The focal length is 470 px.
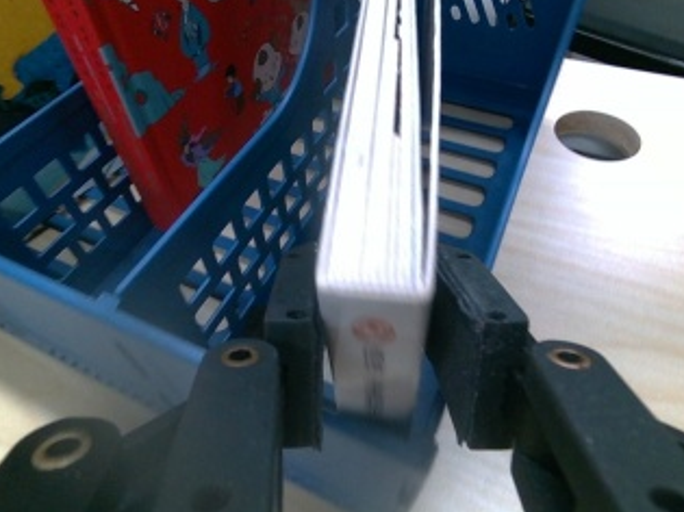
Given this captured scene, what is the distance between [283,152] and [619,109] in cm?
24.7

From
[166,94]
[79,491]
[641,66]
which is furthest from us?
[641,66]

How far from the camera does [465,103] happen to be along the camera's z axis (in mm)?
307

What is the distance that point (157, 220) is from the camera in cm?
23.5

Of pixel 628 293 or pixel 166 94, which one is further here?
pixel 628 293

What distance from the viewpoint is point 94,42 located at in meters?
0.15

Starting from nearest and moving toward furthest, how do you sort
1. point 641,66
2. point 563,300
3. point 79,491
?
point 79,491 → point 563,300 → point 641,66

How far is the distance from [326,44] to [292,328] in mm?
141

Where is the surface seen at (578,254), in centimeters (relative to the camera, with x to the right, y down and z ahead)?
(11.7, -0.1, 23.4)

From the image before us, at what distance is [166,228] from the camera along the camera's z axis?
9.34 inches

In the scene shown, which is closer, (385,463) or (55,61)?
(385,463)

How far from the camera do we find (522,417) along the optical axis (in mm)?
73

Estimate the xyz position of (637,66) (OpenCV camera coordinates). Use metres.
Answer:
(0.528, -0.340, 0.844)

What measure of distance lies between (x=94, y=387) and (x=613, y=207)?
268 mm

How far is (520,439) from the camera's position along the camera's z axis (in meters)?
0.07

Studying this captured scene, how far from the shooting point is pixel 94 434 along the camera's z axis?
0.06 meters

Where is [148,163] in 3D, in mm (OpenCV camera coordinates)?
(-80, -38, 194)

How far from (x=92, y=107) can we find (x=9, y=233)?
5.9 cm

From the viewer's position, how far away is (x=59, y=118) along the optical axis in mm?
178

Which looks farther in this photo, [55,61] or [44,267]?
[55,61]

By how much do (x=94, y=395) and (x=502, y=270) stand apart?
191 mm

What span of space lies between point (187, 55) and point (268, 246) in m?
0.09

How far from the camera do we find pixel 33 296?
5.08 inches
